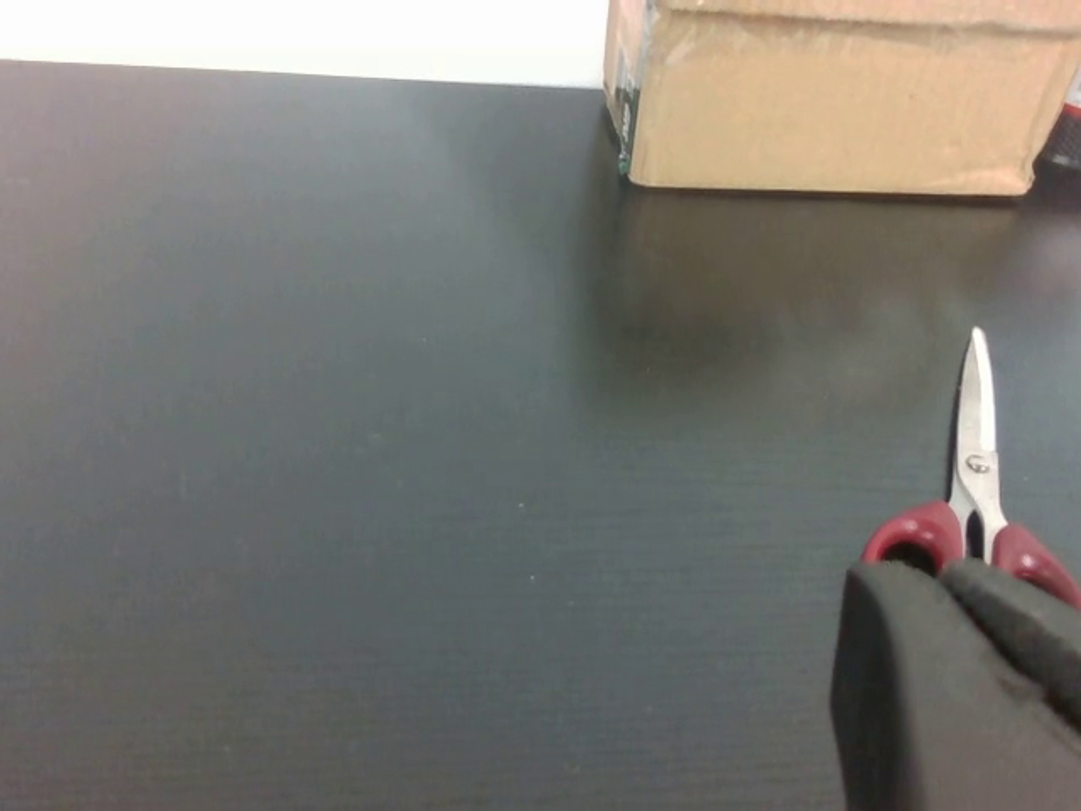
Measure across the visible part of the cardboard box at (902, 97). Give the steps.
Actual size ≈ 21.2 cm
Endpoints: (608, 97), (1063, 97)
Apparent size = 1063 − 608 = 455 px
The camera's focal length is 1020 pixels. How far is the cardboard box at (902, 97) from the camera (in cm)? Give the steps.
Distance = focal length × actual size / apparent size = 1020 × 21.2 / 455 = 47.5 cm
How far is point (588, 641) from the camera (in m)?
0.286
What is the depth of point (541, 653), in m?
0.282
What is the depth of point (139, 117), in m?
0.534
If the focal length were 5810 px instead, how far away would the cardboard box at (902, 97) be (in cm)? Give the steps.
Distance = focal length × actual size / apparent size = 5810 × 21.2 / 455 = 270.7 cm
